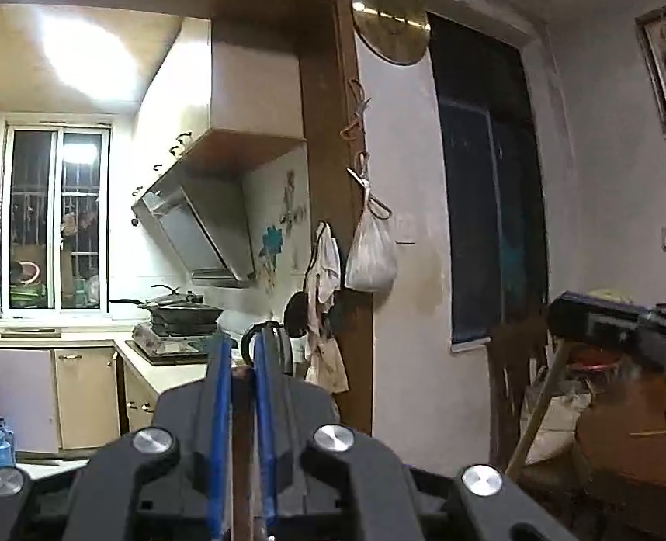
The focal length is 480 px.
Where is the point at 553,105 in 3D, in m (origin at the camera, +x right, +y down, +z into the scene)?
(1.166, -0.804, 2.165)

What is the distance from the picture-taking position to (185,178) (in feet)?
6.723

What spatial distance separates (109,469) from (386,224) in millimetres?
1395

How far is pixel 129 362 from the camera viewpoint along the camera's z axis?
2.046 meters

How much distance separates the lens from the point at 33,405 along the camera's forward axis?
2.340m

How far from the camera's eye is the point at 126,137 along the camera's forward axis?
3.130 meters

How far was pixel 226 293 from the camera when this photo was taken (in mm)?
2470

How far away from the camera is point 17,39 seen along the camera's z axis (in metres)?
1.755

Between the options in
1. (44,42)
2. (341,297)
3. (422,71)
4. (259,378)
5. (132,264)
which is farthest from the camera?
(132,264)

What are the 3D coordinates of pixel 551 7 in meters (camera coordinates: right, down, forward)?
(1.246, -1.345, 2.086)

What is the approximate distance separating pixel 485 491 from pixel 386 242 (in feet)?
4.511

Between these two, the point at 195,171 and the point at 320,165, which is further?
the point at 195,171

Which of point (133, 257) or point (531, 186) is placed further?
point (133, 257)

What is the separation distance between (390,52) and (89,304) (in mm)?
2667

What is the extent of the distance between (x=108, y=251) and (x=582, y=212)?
3017mm

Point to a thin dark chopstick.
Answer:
(239, 533)

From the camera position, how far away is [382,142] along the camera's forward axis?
1.507m

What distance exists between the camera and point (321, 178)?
1.594 m

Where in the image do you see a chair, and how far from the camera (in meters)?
(521,394), 1.795 meters

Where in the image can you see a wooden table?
[653,432]
